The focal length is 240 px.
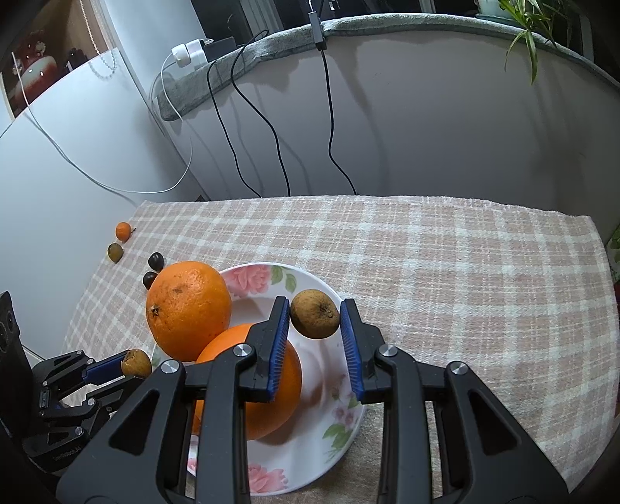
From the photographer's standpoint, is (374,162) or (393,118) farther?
(374,162)

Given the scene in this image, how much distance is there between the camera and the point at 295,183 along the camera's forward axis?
1.696 ft

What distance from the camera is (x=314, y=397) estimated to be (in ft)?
0.442

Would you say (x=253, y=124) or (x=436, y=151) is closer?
(x=436, y=151)

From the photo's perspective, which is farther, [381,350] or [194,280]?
[194,280]

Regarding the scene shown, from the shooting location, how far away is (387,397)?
6.2 cm

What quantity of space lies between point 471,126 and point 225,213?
400 millimetres

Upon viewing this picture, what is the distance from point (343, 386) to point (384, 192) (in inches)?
15.96

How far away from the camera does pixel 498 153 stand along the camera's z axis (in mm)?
293

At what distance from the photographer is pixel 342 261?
0.213m

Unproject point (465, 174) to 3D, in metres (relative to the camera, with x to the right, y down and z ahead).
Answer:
(0.276, -0.128, 0.355)

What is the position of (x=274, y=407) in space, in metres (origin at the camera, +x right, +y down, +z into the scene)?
(-0.020, 0.084, 0.101)

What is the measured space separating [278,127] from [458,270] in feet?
1.279

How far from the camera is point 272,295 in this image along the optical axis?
185mm

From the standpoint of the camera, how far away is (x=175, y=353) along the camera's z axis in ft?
0.428

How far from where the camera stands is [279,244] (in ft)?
0.815

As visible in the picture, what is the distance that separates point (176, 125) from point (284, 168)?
0.999 feet
